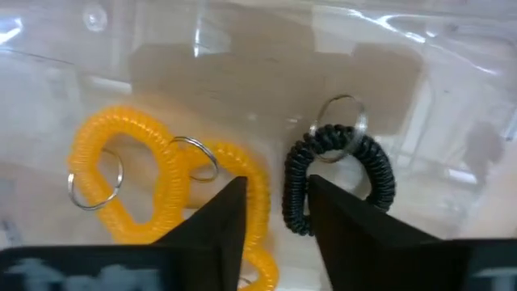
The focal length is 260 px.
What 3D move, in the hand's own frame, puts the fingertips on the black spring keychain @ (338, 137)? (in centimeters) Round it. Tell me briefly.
Estimate: 2 centimeters to the right, 2 centimeters up and 0 centimeters back.
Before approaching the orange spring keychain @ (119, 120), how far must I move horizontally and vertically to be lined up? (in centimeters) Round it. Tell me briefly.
Approximately 6 centimeters to the left and 3 centimeters up.
